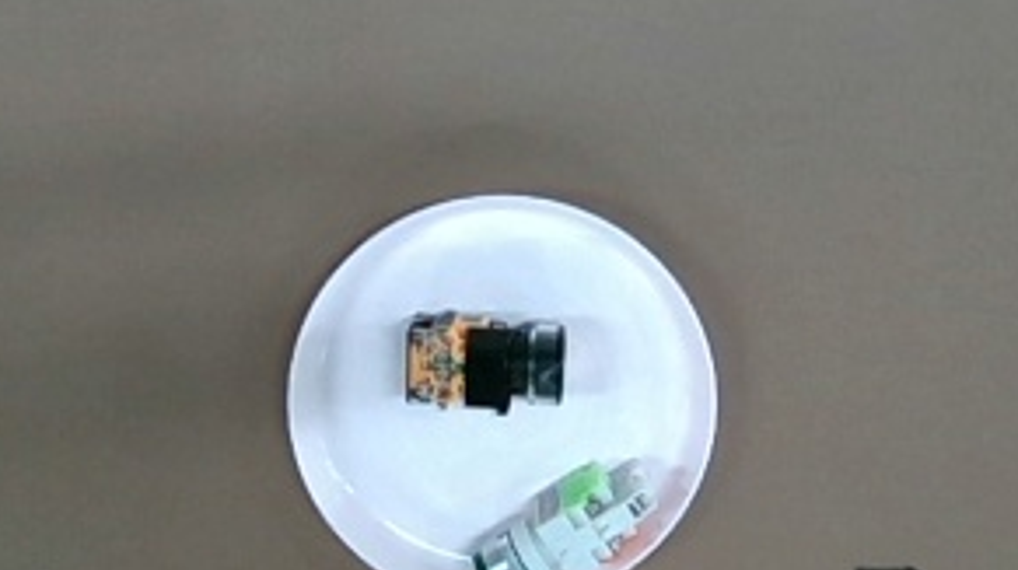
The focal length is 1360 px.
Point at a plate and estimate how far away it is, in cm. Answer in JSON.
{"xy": [414, 484], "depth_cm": 60.1}
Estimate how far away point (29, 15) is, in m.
0.575
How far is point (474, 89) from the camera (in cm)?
58.1
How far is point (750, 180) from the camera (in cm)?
58.6
